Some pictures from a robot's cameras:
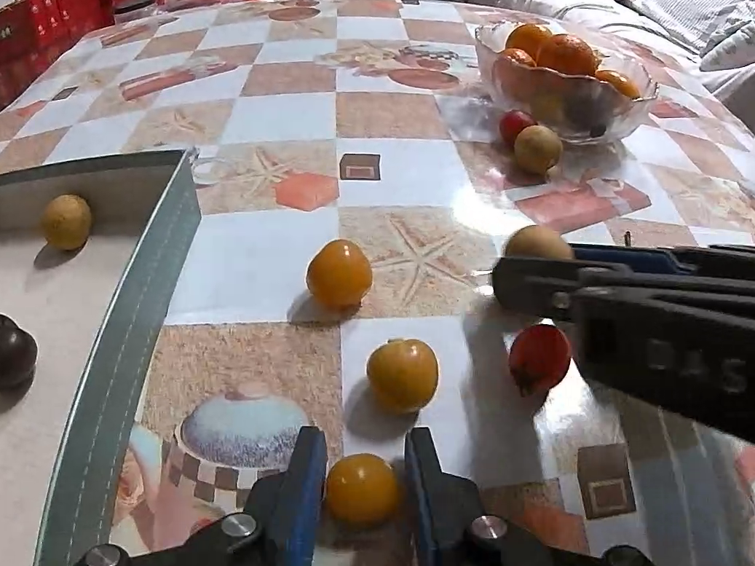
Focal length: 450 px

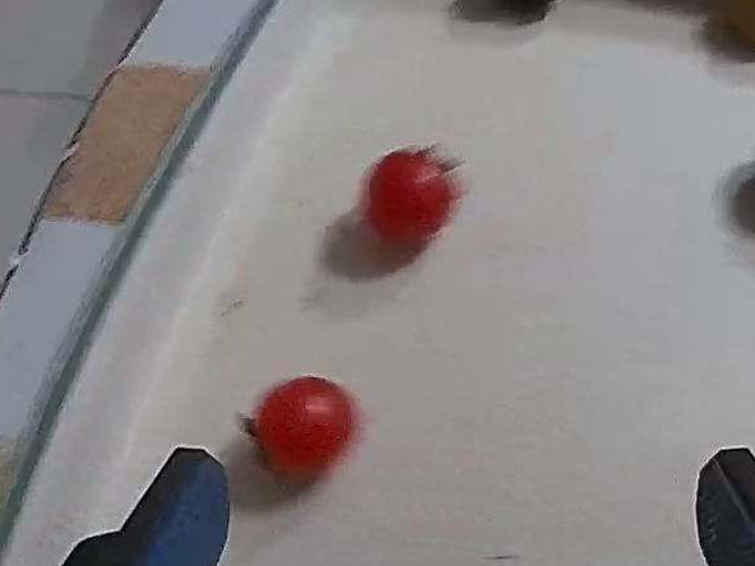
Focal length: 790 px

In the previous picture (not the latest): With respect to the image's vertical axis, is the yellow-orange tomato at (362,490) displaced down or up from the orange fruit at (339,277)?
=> Down
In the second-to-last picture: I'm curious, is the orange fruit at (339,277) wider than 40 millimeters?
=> Nope
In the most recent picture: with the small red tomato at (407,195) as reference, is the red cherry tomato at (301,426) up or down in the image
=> Down
